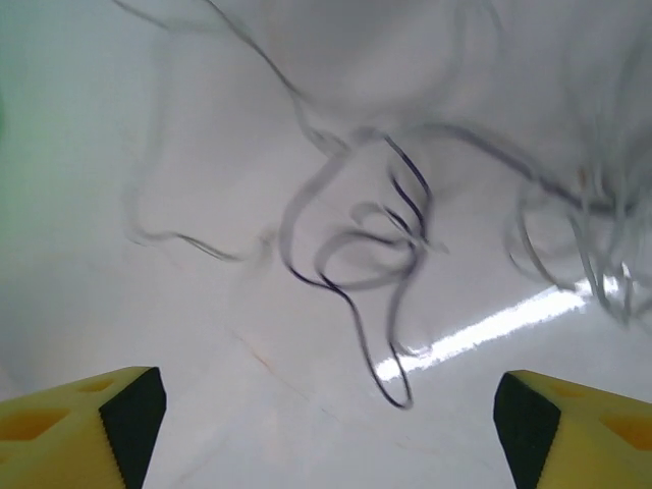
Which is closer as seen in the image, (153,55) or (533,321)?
(533,321)

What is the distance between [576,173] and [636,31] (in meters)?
0.042

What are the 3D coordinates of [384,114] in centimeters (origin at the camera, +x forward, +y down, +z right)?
(15.2, -4.9, 2.3)

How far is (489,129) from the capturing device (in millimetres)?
138

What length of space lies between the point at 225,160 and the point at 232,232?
3.7 centimetres

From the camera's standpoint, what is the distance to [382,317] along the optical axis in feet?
0.600

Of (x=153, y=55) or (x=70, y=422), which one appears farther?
(x=153, y=55)

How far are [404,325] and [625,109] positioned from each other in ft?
0.366

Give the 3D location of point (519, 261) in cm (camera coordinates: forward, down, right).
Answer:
(14.8, 0.6, 7.3)

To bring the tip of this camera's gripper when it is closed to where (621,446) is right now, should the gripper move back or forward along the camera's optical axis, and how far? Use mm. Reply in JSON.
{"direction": "back", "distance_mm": 34}

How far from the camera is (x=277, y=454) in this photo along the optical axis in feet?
0.823

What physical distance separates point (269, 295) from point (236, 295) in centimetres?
2.2

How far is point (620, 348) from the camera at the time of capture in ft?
0.469

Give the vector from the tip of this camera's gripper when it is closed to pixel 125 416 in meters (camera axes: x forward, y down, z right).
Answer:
(-0.015, 0.000, -0.041)

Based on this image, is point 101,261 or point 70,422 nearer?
point 70,422

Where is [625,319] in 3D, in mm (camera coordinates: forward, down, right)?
(139, 26, 106)

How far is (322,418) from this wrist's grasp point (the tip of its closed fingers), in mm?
143

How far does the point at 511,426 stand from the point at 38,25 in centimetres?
28.6

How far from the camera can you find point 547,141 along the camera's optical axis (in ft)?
0.432

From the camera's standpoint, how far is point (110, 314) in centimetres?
28.1

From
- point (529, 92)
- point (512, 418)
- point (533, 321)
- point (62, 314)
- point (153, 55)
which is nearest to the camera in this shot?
point (512, 418)

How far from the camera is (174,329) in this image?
254 millimetres

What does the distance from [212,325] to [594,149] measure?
0.204 m

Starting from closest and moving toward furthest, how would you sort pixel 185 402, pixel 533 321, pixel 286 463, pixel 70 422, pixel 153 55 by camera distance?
pixel 70 422 < pixel 533 321 < pixel 153 55 < pixel 286 463 < pixel 185 402

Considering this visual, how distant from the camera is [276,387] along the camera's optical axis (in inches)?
9.07

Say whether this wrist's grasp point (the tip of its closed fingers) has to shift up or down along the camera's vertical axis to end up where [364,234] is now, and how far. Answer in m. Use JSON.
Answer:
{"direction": "up", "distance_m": 0.038}

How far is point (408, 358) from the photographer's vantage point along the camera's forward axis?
0.604ft
